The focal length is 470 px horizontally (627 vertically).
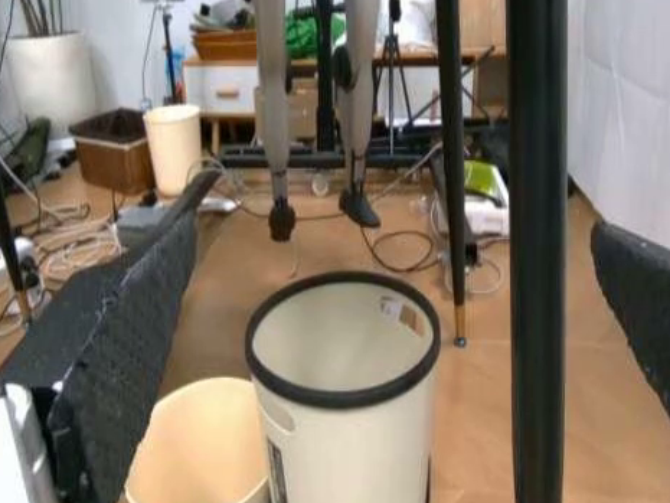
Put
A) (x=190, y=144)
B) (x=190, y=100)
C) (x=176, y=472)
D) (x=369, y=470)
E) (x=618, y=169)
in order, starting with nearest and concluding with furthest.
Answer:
(x=369, y=470), (x=176, y=472), (x=618, y=169), (x=190, y=144), (x=190, y=100)

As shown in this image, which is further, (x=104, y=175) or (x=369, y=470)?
(x=104, y=175)

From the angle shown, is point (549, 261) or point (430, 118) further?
point (430, 118)

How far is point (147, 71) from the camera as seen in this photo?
2.828 meters

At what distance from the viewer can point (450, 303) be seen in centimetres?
140.2

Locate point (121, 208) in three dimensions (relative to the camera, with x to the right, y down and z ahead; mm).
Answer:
(-925, -143, 2051)

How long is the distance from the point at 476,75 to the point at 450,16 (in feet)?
4.779

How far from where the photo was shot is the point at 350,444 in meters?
0.465

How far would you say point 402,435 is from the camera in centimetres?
48.1

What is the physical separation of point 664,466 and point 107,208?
2.058m

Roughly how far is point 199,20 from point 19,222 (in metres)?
1.116

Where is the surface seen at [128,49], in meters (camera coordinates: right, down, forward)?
(-1.238, -0.913, 2.804)

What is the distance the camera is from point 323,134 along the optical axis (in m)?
2.035

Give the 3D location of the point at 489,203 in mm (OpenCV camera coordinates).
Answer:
(591, -136, 1762)

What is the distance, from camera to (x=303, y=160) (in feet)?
6.722

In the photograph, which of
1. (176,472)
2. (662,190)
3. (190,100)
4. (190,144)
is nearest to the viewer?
(176,472)

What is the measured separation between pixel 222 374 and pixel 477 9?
1772 millimetres

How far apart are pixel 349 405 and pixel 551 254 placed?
20.8 cm

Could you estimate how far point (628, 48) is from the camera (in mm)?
1409

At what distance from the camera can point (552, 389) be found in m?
0.417

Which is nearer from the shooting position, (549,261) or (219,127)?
(549,261)

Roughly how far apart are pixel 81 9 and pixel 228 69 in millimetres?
1101

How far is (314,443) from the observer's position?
0.473 meters
